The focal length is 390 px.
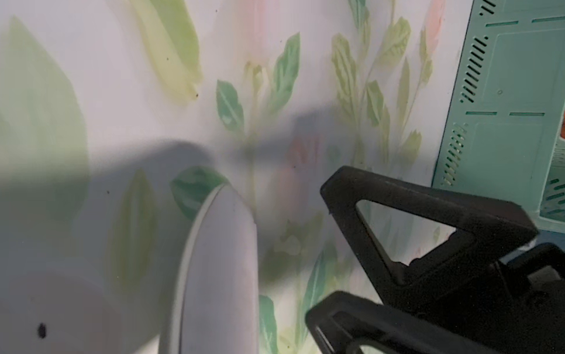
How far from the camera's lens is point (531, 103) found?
41.4cm

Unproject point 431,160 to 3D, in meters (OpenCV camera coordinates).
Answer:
(0.138, -0.011, 0.423)

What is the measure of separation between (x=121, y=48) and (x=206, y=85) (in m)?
0.036

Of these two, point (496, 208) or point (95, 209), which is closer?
point (95, 209)

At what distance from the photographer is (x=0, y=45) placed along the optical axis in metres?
0.078

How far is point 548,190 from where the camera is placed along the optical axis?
0.593m

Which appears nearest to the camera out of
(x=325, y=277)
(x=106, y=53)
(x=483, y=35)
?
(x=106, y=53)

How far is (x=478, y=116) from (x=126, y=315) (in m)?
0.401

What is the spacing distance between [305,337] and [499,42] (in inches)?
13.25

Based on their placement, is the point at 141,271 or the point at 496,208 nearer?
the point at 141,271

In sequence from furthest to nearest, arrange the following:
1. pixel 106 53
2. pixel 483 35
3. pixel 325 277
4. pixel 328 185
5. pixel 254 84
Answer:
pixel 483 35, pixel 325 277, pixel 328 185, pixel 254 84, pixel 106 53

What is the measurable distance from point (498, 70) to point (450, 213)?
30.1 centimetres

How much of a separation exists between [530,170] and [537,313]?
0.282m

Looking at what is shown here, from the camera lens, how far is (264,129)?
17.1 centimetres

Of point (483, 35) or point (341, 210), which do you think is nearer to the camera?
point (341, 210)

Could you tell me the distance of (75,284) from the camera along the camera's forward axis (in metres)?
0.099

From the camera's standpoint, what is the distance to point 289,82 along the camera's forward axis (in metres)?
0.183

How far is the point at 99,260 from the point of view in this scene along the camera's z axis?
0.105m

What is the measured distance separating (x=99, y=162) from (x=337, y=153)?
156 millimetres

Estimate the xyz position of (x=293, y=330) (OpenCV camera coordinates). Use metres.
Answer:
(0.005, 0.083, 0.222)

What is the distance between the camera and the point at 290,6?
0.175 meters

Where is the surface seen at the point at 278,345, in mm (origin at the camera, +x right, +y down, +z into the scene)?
(-4, 86, 209)

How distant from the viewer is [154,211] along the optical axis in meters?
0.122
